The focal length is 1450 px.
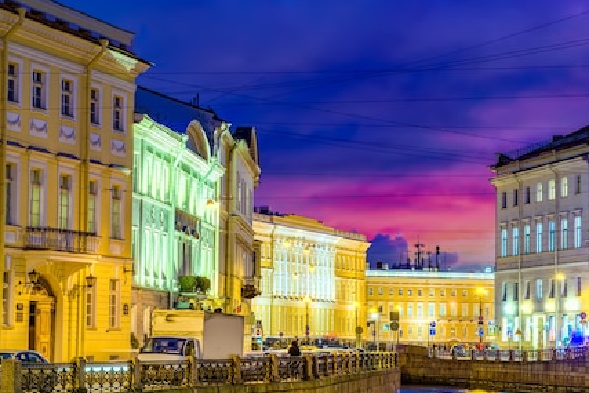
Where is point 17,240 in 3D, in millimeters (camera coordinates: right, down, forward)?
(-9252, 1473, 48382)

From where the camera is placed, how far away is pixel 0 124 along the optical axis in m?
47.4

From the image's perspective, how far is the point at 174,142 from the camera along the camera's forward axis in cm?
6588

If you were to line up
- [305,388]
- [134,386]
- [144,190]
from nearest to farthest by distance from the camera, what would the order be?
[134,386] → [305,388] → [144,190]

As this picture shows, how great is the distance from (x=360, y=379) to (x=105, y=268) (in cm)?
1053

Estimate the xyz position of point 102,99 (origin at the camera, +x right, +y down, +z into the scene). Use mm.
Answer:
(-7147, -3599, 54009)

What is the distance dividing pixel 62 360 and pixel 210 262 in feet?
96.5

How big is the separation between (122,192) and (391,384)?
18.3 meters

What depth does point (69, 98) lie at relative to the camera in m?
52.0

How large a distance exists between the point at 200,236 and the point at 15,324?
27.3 metres

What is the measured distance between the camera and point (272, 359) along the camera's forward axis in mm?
41554

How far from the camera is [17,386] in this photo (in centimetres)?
2914

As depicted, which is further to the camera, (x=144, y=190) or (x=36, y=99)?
(x=144, y=190)

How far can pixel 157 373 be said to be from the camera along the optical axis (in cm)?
3553

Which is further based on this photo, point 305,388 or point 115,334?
point 115,334

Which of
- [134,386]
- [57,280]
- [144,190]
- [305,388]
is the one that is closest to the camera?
[134,386]

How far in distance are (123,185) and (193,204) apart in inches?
737

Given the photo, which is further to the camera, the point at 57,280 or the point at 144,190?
the point at 144,190

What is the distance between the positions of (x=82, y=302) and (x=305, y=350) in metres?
28.5

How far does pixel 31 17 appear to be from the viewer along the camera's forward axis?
48.5 metres

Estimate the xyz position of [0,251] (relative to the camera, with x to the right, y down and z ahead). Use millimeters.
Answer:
(-9576, 1798, 47259)

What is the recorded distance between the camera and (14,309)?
48.1m

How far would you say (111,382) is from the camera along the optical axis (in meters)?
33.1
